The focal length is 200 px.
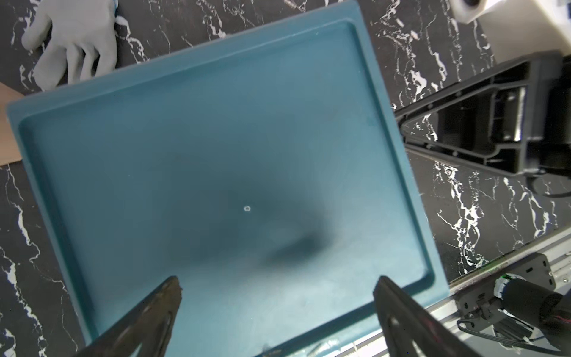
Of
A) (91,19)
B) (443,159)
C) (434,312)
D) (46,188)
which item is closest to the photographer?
(46,188)

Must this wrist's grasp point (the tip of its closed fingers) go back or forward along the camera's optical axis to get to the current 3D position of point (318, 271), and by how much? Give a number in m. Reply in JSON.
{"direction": "forward", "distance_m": 0.023}

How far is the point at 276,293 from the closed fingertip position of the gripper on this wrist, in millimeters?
25

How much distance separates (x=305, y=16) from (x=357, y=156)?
85 mm

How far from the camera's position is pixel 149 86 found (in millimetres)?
109

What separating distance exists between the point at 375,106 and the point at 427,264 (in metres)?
0.097

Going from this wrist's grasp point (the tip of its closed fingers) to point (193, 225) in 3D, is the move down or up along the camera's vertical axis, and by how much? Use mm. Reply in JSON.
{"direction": "up", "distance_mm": 24}

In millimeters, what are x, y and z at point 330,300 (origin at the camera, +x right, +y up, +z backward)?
(30, -70, -118)

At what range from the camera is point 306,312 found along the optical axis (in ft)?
0.384

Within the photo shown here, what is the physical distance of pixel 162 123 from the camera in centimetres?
10.9

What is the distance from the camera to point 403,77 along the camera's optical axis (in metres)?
0.366

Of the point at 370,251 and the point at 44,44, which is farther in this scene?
the point at 44,44

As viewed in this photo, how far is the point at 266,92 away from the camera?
0.380 ft

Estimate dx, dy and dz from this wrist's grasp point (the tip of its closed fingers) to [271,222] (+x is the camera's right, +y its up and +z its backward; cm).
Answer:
(-0.4, 2.4, -2.0)

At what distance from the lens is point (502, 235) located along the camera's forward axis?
1.251ft

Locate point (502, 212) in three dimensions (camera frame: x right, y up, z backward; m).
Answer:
(0.430, -0.069, -0.382)

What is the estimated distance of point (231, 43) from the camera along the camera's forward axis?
114mm

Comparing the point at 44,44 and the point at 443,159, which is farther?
the point at 44,44

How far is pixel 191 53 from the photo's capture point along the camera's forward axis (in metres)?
0.111

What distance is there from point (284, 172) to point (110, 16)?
0.391 m

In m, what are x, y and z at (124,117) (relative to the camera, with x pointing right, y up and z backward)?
(-0.083, 0.029, -0.107)

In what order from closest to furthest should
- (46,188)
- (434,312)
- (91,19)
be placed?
(46,188) < (91,19) < (434,312)

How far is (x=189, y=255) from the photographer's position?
11.0cm

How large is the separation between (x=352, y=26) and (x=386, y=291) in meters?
0.137

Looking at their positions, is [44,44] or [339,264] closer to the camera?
[339,264]

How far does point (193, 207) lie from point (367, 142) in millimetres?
108

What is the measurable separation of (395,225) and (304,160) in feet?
0.224
